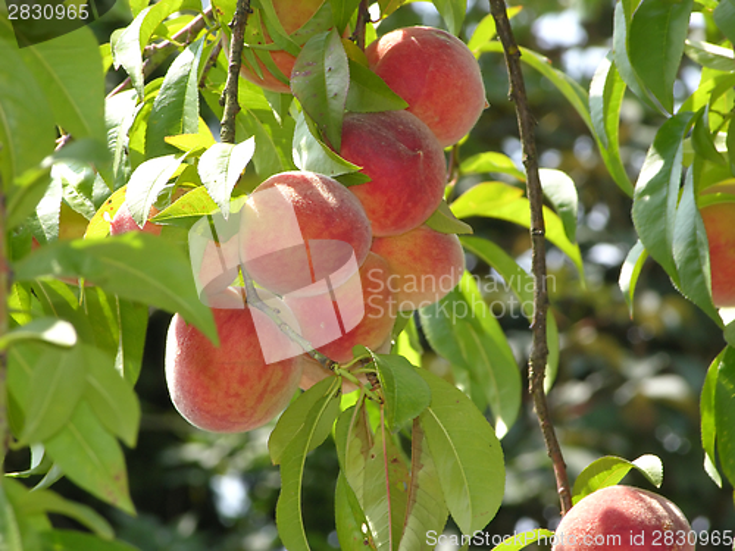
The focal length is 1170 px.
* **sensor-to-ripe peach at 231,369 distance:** 61.1 centimetres
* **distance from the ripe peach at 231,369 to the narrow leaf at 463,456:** 13.1 centimetres
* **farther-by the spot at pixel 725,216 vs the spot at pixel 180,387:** 14.1 centimetres
